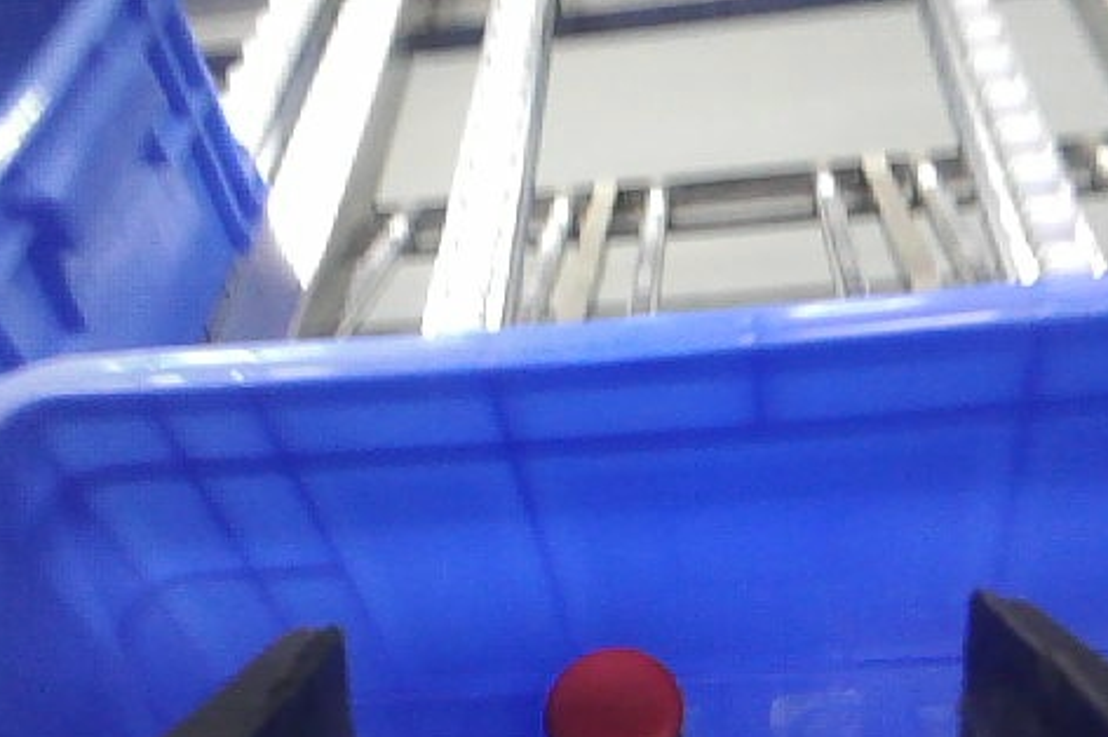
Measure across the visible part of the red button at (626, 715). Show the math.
Actual span ≈ 3.8 cm
Edge pixels: (545, 715), (681, 715)
Span in pixels = 681 - 545 = 136 px
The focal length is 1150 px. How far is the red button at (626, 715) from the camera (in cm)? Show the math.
Depth = focal length * actual span / span in pixels = 1150 * 3.8 / 136 = 32.1 cm
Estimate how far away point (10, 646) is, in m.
0.308
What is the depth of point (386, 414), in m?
0.313
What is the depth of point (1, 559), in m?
0.308
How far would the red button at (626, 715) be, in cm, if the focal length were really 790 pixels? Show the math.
Depth = focal length * actual span / span in pixels = 790 * 3.8 / 136 = 22.1 cm
